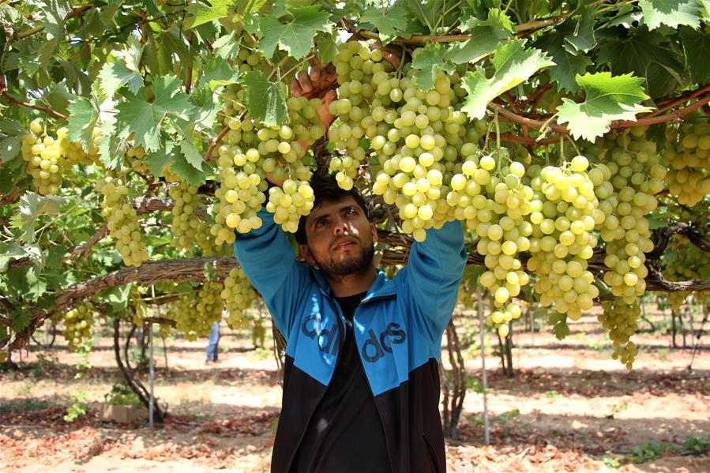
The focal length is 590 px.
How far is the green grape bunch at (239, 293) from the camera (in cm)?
331.4
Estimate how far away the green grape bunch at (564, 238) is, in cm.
118.4
